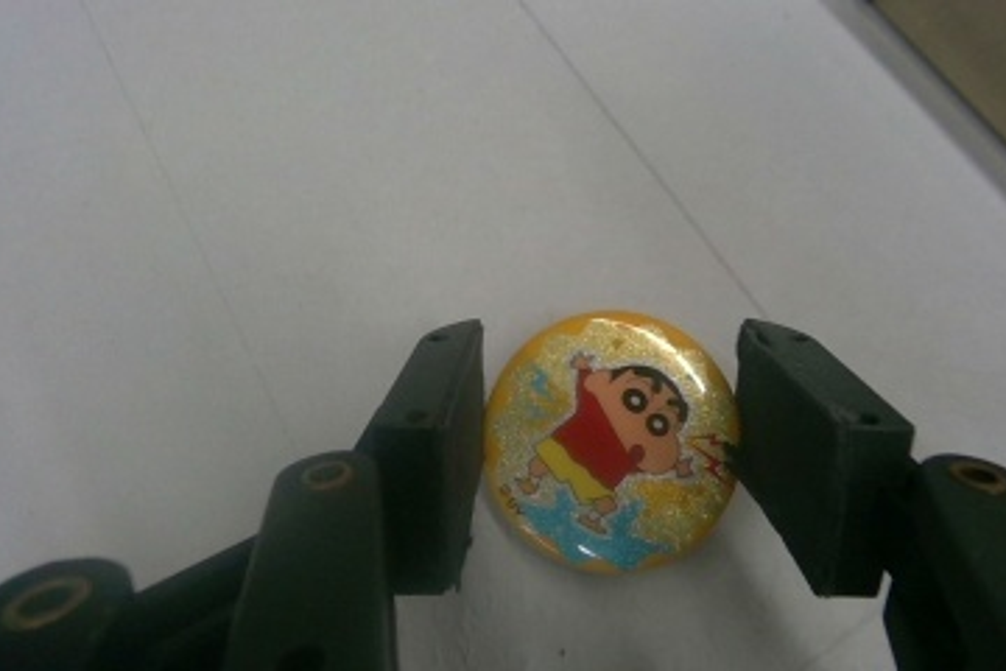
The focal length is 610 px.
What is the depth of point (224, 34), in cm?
14.4
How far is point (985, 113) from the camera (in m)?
0.136
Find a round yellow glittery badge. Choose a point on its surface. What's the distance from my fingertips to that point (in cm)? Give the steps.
Where the fingertips would meet: pixel (605, 370), depth ≈ 11.2 cm
Round yellow glittery badge: pixel (610, 415), depth ≈ 8.4 cm
Forward = object depth − fingertip depth = 8.4 − 11.2 = -2.8 cm
Right of the fingertips ≈ -0.2 cm
Down from the fingertips ≈ 0.5 cm
Straight-line distance = √(forward² + right² + down²) = √((-2.8)² + (-0.2)² + 0.5²) = 2.9 cm
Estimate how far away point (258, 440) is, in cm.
11.5
